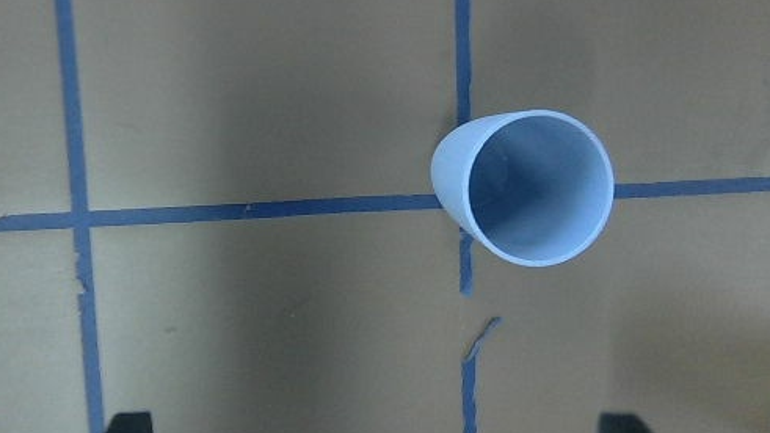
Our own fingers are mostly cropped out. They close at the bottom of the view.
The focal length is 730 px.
Depth-wise, along the approach, the cup at <523, 178> lies in front of the fingers by 32 cm.
Judging by the wrist camera, the tool tip reaches alignment with the cup at <523, 178> by moving up.
The side-to-side move that centers the gripper on the cup at <523, 178> is 12 cm right.
